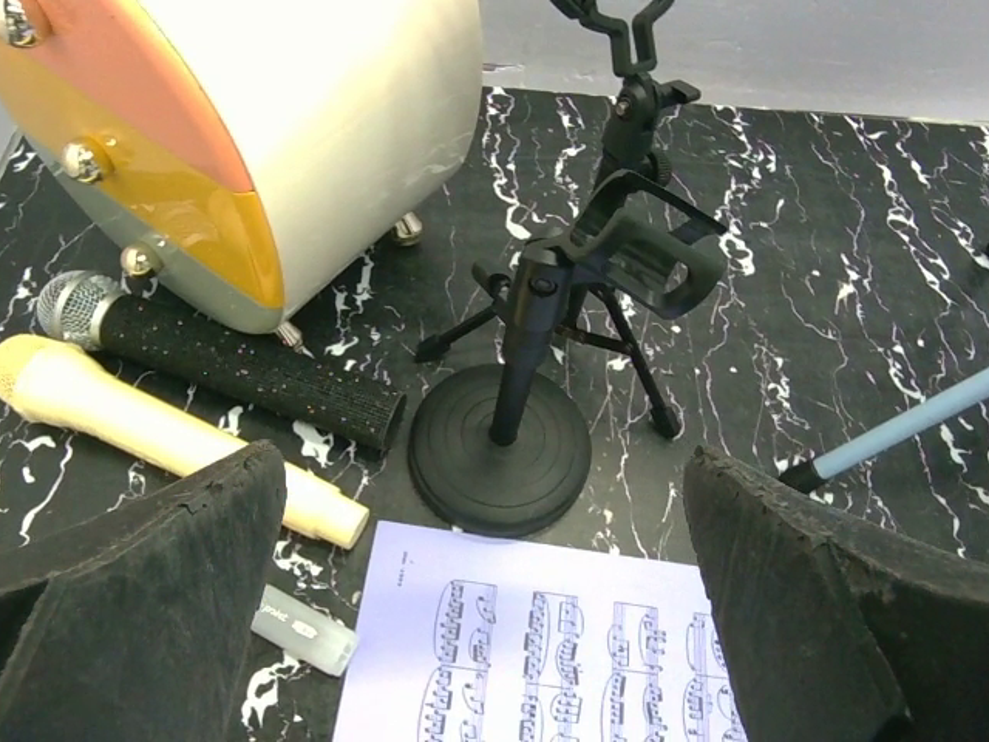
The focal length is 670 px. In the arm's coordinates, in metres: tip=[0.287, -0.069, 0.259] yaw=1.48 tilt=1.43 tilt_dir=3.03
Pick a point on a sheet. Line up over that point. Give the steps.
Sheet: at (535, 642)
Where the gripper would land: (440, 647)
Offset right in the picture ≈ 0.052 m
Offset up in the picture ≈ 0.004 m
Picture right, in the arm's axes = (cos(yaw), sin(yaw)) = (cos(1.48), sin(1.48)) = (0.091, 0.996)
Picture up, in the arm's axes = (-sin(yaw), cos(yaw)) = (-0.996, 0.091)
Move = offset right * picture right + offset up * picture up = 0.052 * (0.091, 0.996) + 0.004 * (-0.996, 0.091) = (0.001, 0.052) m
Goal = tip + move = (0.287, -0.069) + (0.001, 0.052) = (0.288, -0.017) m
Length of the move = sqrt(0.001^2 + 0.052^2) = 0.052 m
Lined up to begin with (within 0.02 m)? 0.052 >= 0.02, so no
